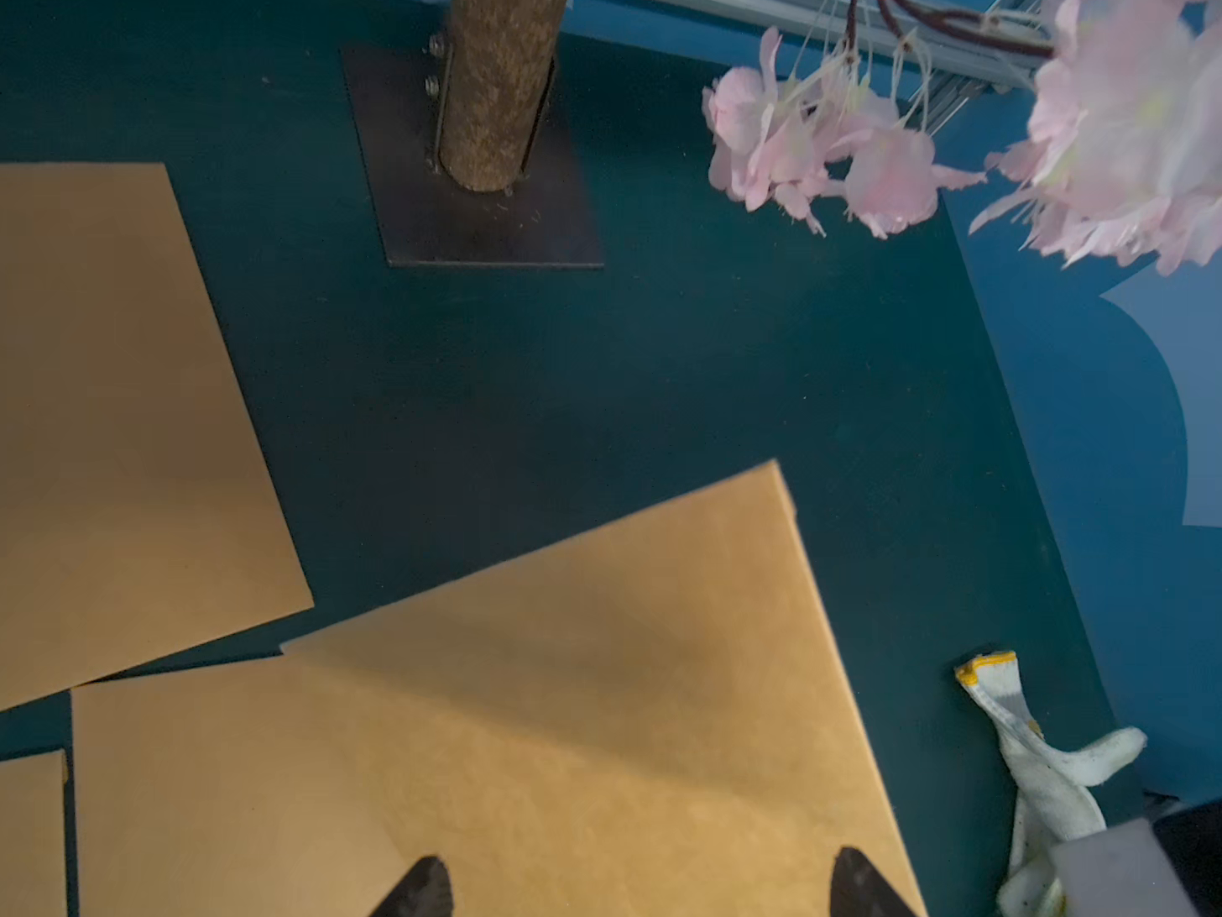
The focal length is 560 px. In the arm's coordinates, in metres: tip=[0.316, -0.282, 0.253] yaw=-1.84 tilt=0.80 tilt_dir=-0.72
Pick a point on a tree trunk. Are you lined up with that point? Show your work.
Tree trunk: pixel (503, 27)
Spot straight below the gripper: (465, 742)
Offset right in the picture ≈ -0.016 m (measured in the arm's xy plane; from this camera angle, the point appears right of the landing spot)
Offset up in the picture ≈ 0.314 m
Picture right, in the arm's axes = (cos(yaw), sin(yaw)) = (cos(-1.84), sin(-1.84)) = (-0.266, -0.964)
Picture up, in the arm's axes = (-sin(yaw), cos(yaw)) = (0.964, -0.266)
Move = offset right · picture right + offset up · picture up = -0.016 · (-0.266, -0.964) + 0.314 · (0.964, -0.266) = (0.307, -0.068) m
Target = tip + move = (0.316, -0.282) + (0.307, -0.068) = (0.623, -0.350) m
Distance to move = √(0.307² + (-0.068)²) = 0.314 m
Lined up (within 0.02 m)? 0.314 ≥ 0.02, so no
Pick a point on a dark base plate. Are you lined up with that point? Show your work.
Dark base plate: pixel (446, 227)
Spot straight below the gripper: (465, 742)
Offset right in the picture ≈ -0.031 m
Offset up in the picture ≈ 0.289 m
Picture right, in the arm's axes = (cos(yaw), sin(yaw)) = (cos(-1.84), sin(-1.84)) = (-0.266, -0.964)
Picture up, in the arm's axes = (-sin(yaw), cos(yaw)) = (0.964, -0.266)
Move = offset right · picture right + offset up · picture up = -0.031 · (-0.266, -0.964) + 0.289 · (0.964, -0.266) = (0.287, -0.047) m
Target = tip + move = (0.316, -0.282) + (0.287, -0.047) = (0.603, -0.329) m
Distance to move = √(0.287² + (-0.047)²) = 0.291 m
Lined up (within 0.02 m)? 0.291 ≥ 0.02, so no
